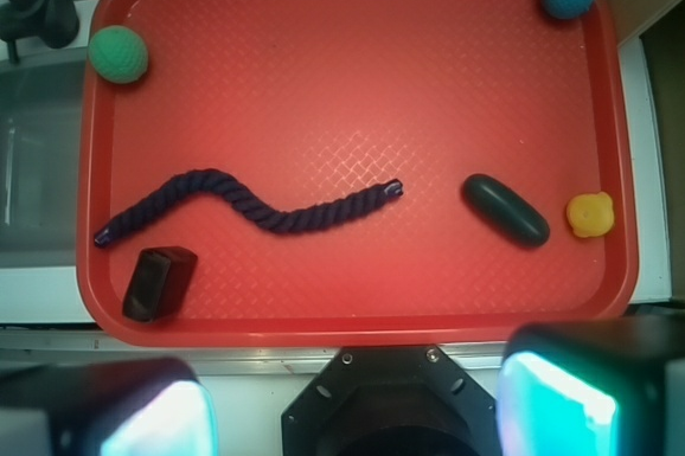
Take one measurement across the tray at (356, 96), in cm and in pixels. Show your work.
True size: about 41.5 cm
Edges: (81, 150), (628, 150)
Apparent size = 628 - 81 = 547 px
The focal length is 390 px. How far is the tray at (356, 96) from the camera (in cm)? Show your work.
Distance from the camera = focal length * true size / apparent size = 390 * 41.5 / 547 = 29.6 cm
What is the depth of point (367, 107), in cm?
30.0
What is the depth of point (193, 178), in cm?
27.2
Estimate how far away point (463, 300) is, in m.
0.292
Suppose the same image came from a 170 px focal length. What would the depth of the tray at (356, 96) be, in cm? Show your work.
Distance from the camera = focal length * true size / apparent size = 170 * 41.5 / 547 = 12.9 cm
